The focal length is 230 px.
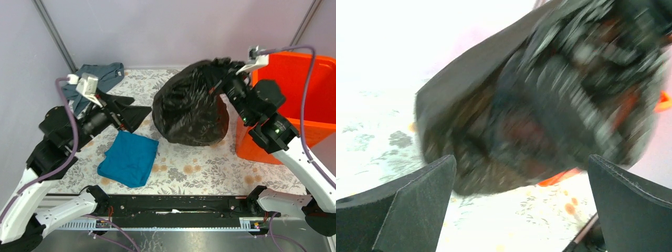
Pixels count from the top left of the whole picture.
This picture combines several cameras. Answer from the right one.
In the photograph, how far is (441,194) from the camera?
4.95 inches

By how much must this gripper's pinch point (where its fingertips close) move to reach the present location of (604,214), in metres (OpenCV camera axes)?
(0.040, 0.027, -0.035)

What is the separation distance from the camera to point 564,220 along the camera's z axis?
0.645 metres

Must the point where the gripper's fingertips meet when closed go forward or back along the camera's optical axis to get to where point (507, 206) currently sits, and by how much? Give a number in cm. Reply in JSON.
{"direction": "forward", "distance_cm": 46.5}

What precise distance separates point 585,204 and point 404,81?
0.728 meters

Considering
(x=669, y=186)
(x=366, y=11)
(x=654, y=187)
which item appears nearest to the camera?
(x=654, y=187)

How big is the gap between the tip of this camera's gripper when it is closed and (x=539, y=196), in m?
0.566

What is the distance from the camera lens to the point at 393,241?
81 mm

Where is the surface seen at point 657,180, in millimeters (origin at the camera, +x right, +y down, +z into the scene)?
(556, 197, 758)

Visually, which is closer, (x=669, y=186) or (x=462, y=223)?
(x=462, y=223)

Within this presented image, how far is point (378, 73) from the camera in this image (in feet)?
2.399

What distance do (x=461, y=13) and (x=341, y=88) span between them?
418mm

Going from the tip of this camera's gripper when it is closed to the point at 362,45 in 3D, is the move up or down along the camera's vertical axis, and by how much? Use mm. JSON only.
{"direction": "up", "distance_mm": 237}

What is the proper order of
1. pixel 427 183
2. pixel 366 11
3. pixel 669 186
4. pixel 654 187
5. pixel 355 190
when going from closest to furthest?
1. pixel 654 187
2. pixel 427 183
3. pixel 355 190
4. pixel 366 11
5. pixel 669 186

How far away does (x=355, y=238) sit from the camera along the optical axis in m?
0.065

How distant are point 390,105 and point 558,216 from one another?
59.9 centimetres

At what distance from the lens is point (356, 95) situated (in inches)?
27.08

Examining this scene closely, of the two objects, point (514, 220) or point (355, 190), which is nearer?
point (355, 190)

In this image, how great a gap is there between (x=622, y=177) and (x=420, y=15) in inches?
28.75

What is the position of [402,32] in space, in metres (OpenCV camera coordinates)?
(-0.289, -0.269, 0.681)

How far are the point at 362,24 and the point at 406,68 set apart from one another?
0.193 metres

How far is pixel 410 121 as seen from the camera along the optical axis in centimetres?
69.3

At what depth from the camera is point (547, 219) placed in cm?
62.8

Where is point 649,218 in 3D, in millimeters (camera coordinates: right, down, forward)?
(50, 32, 72)

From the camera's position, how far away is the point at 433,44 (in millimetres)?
770

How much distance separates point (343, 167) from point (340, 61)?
290 millimetres
